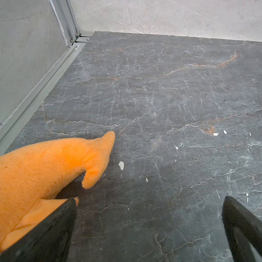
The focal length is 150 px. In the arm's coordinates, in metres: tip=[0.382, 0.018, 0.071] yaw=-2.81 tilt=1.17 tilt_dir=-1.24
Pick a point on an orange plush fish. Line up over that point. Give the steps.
Orange plush fish: pixel (20, 172)
Going straight down, the gripper lands at: (149, 223)
Gap right in the image ≈ -0.101 m
Gap up in the image ≈ 0.025 m
Image right, in the arm's axes = (cos(yaw), sin(yaw)) = (cos(-2.81), sin(-2.81)) = (-0.946, -0.326)
Image up, in the arm's axes = (-sin(yaw), cos(yaw)) = (0.326, -0.946)
Move = gap right × image right + gap up × image up = -0.101 × (-0.946, -0.326) + 0.025 × (0.326, -0.946) = (0.104, 0.009) m
New position = tip + move = (0.382, 0.018) + (0.104, 0.009) = (0.486, 0.027) m
Distance to move = √(0.104² + 0.009²) = 0.104 m
Lined up before the move (within 0.02 m)? 0.104 ≥ 0.02, so no
